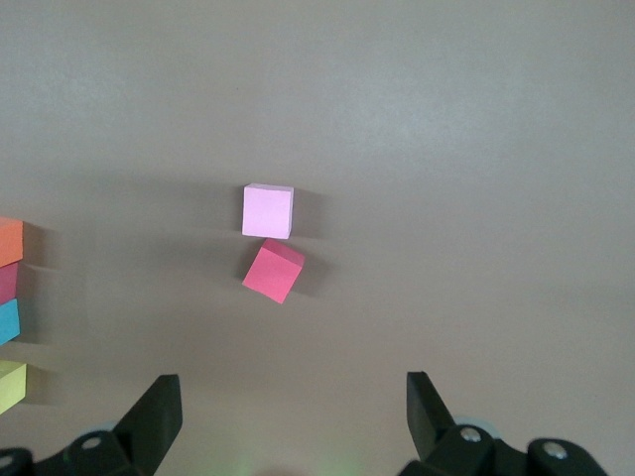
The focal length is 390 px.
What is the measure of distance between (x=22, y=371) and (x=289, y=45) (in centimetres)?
64.5

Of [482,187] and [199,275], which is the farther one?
[199,275]

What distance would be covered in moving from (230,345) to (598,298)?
1.826 feet

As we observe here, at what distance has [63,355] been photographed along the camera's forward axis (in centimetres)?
60.9

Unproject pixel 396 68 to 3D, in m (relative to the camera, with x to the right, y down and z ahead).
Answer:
(0.099, -0.221, 0.495)

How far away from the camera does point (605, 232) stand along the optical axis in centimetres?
53.7

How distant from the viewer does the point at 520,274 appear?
1.822 ft

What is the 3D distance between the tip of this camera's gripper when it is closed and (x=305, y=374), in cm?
46.7

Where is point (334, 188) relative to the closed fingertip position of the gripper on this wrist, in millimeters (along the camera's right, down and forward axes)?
(32, -130, 370)

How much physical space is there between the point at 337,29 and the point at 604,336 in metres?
0.588

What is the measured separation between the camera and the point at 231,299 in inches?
22.75

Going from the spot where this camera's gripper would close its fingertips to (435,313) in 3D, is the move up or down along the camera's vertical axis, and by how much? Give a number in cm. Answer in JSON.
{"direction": "down", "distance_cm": 5.2}

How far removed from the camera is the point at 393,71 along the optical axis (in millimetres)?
496

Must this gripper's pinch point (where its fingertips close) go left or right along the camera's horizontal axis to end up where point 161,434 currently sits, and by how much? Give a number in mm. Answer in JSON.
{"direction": "left", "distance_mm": 44}

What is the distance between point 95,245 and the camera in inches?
22.19

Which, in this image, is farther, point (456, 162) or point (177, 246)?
point (177, 246)

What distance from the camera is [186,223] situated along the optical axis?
552 millimetres

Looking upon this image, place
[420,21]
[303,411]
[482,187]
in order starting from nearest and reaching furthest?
[420,21], [482,187], [303,411]

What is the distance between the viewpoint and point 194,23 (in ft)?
1.602

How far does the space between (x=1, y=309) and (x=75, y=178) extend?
0.741ft

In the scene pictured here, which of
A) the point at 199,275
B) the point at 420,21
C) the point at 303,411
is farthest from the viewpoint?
the point at 303,411

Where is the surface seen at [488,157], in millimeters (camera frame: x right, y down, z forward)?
(229, -112, 518)

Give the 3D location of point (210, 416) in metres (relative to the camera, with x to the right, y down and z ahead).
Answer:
(-0.179, 0.292, 0.628)

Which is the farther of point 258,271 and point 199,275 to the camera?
point 199,275

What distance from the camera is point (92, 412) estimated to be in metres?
0.633

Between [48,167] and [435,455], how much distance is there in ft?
2.049

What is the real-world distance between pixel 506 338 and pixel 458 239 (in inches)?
6.96
